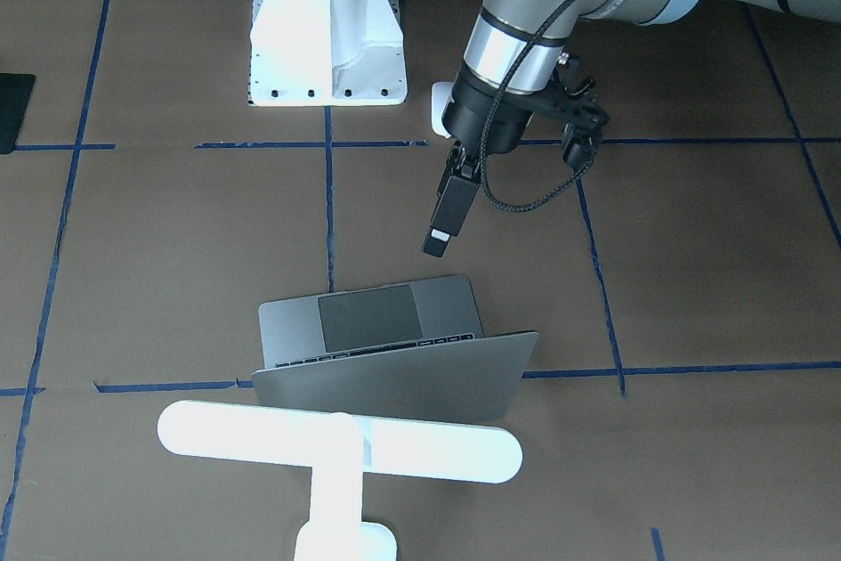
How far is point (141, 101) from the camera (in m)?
1.015
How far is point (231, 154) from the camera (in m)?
0.980
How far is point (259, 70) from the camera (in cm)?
104.2
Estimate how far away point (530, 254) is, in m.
0.930
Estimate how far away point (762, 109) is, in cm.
107.1
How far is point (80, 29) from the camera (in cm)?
107.2
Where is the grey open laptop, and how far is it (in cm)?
(416, 354), 64.1 cm
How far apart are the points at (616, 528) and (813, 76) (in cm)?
92.0
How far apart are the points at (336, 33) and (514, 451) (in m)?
0.753
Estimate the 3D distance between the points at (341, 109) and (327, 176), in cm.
13.8
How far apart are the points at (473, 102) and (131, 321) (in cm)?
57.4
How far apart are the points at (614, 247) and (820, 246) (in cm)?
32.8
